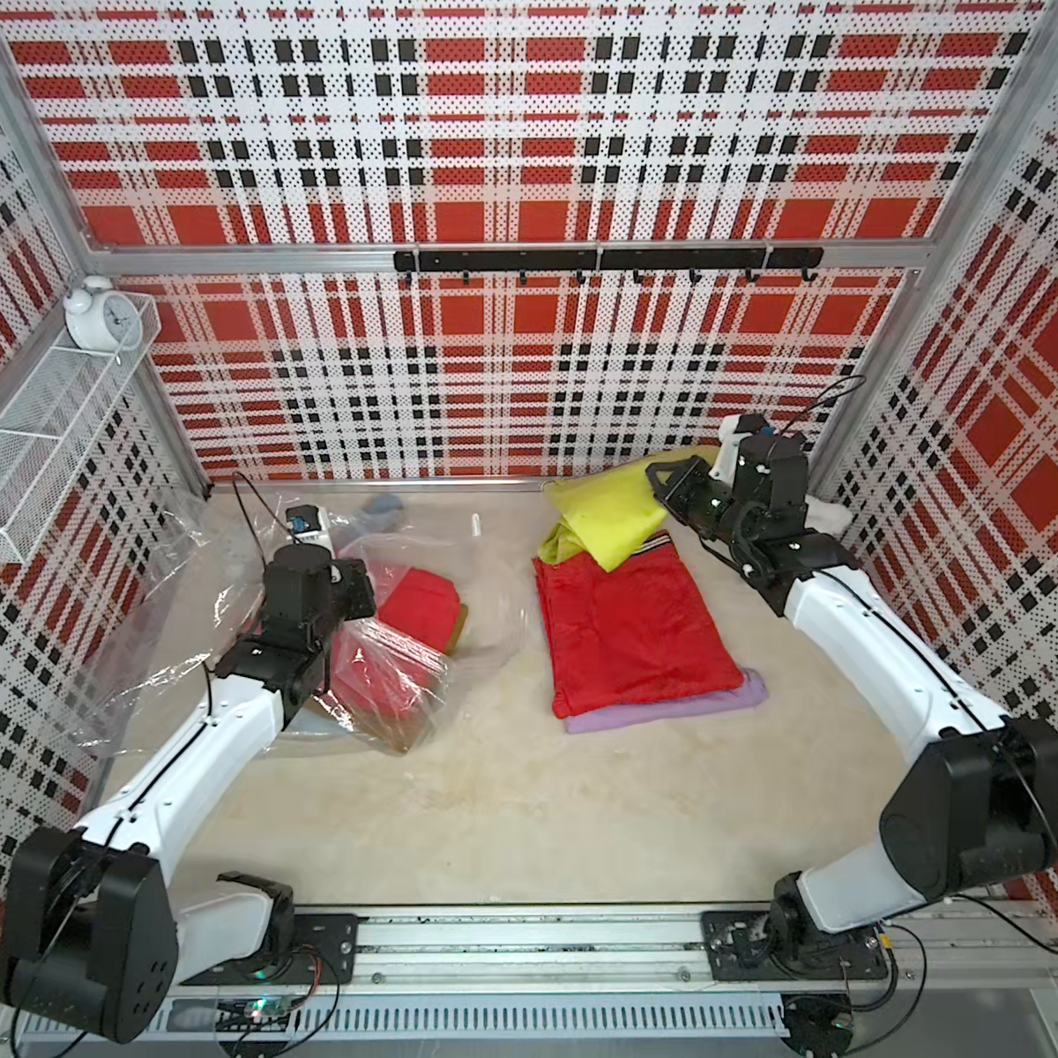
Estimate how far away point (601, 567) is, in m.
0.816
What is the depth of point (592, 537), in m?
0.814
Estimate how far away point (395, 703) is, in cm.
80.7
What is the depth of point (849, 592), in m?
0.557
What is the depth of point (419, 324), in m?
1.026
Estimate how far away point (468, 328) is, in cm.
103.4
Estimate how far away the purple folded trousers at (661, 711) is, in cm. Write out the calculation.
Edge pixels: (565, 726), (757, 696)
True size ~ 28.1 cm
Apparent size = sqrt((757 - 565)**2 + (726 - 696)**2) = 194 px
Focal length ~ 650 px
Depth = focal length * true size / apparent size = 650 * 28.1 / 194 = 94.1 cm
